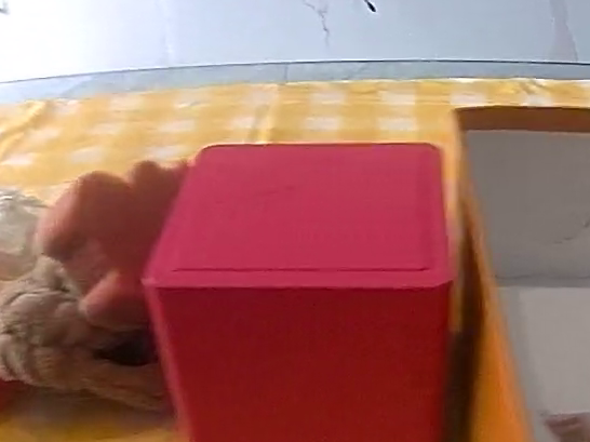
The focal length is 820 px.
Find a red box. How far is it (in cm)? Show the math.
Location: (302, 270)
Edges: (153, 318), (450, 318)
Size in the image = 450 - 153 = 297 px
Real size ≈ 11.3 cm
Distance = focal length * real size / size in the image = 820 * 11.3 / 297 = 31.2 cm
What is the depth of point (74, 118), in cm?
69.3
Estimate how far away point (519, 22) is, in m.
1.814
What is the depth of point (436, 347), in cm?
31.1
